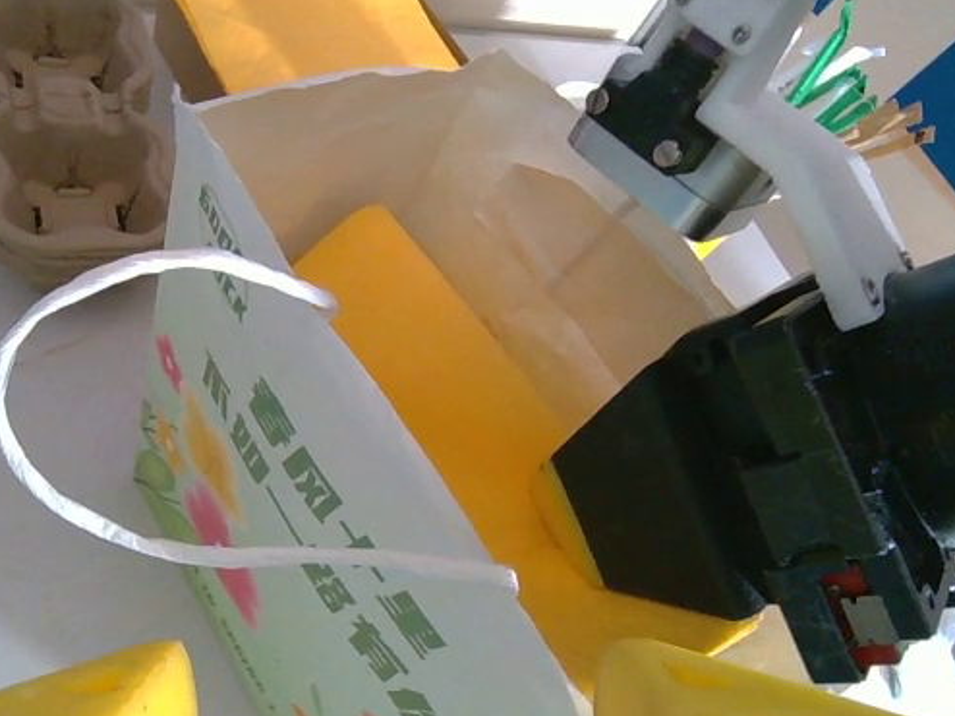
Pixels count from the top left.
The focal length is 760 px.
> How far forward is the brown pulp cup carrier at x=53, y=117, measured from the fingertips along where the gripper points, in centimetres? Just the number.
37.1
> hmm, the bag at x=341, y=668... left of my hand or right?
left
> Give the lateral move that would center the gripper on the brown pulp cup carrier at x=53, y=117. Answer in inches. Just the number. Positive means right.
-7.3
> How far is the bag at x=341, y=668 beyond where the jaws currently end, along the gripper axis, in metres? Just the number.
0.115
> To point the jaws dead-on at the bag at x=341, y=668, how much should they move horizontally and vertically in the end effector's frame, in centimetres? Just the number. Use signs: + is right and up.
[-1.6, -11.5]
